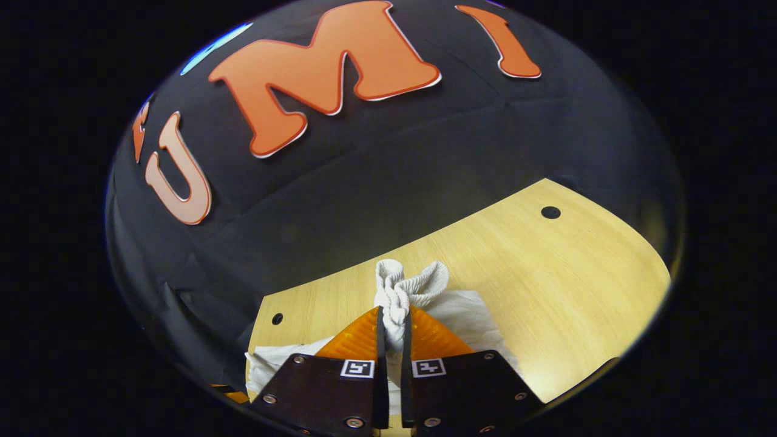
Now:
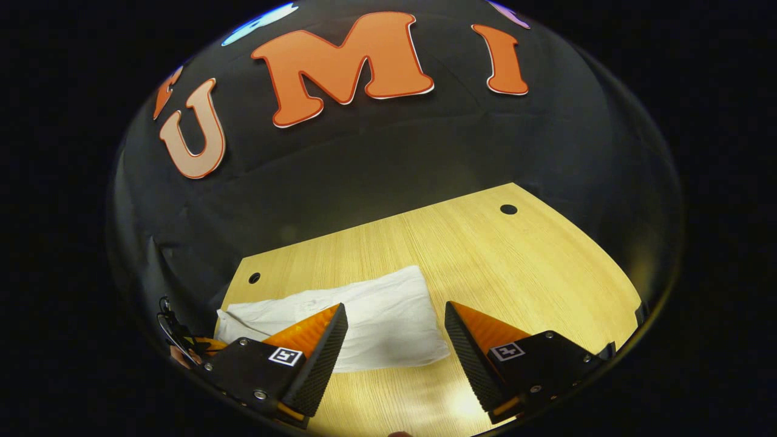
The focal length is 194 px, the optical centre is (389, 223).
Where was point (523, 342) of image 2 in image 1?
on the gripper
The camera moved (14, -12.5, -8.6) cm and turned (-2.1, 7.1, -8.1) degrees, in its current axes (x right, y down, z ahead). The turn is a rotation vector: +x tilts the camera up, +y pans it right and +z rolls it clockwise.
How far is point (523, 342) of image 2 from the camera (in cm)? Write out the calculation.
In image 1: it moves with the camera, so can't triangulate
Estimated depth ≈ 6.4 cm
